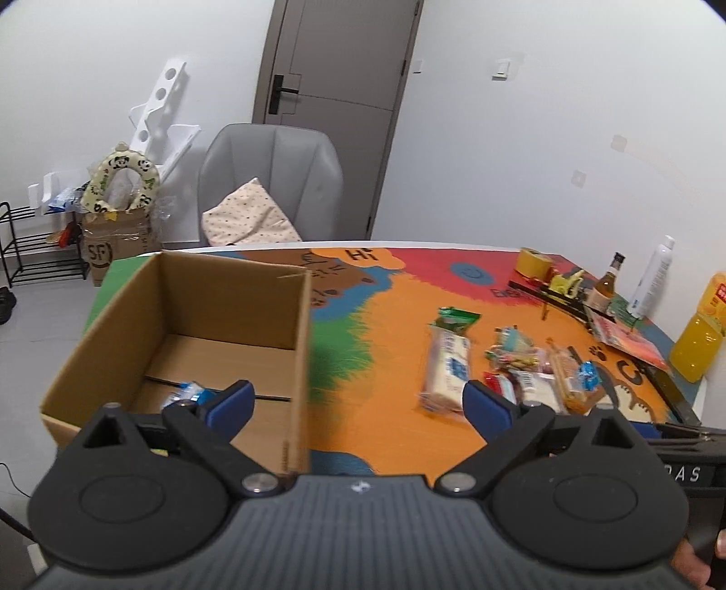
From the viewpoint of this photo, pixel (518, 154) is 112 centimetres away.
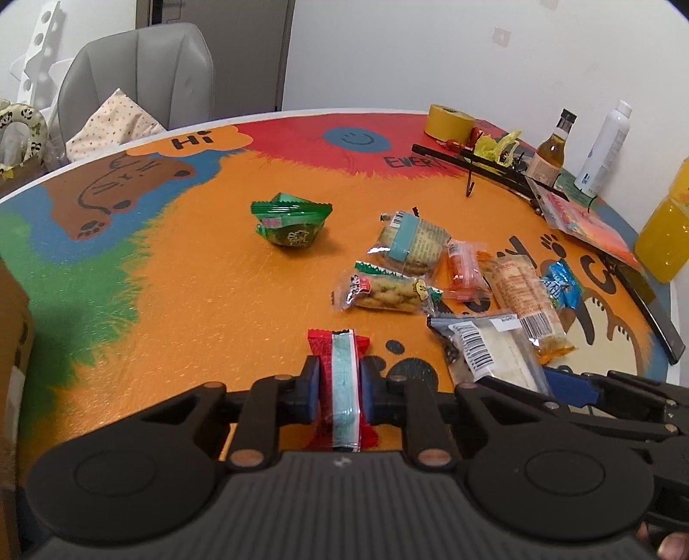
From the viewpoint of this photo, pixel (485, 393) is 9 centimetres away.
